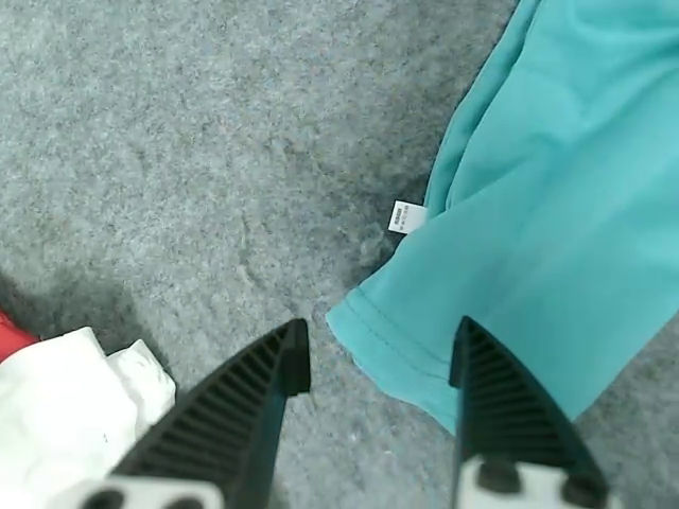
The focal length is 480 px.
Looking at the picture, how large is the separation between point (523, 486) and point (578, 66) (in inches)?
6.76

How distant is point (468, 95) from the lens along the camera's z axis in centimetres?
21.3

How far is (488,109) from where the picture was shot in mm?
201

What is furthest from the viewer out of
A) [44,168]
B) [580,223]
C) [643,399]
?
[44,168]

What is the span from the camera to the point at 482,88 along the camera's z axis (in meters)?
0.210

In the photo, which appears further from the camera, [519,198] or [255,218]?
[255,218]

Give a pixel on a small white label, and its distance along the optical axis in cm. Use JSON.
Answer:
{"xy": [405, 217], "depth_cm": 21.7}

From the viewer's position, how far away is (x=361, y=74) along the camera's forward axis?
0.227m

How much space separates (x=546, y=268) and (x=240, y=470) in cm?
13.2

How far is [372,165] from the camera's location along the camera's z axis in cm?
22.3

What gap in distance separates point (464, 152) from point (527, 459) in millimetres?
147

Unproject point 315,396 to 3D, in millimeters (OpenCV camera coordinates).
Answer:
(-10, 66, 223)

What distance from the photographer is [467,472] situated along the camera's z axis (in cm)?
7.6

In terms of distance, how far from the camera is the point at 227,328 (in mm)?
233

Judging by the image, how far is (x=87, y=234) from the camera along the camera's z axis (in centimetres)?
25.3

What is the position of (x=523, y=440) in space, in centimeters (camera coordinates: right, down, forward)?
(3.2, 3.2, 8.4)

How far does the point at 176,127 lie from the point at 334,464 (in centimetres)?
18.2

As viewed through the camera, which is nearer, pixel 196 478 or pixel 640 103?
pixel 196 478
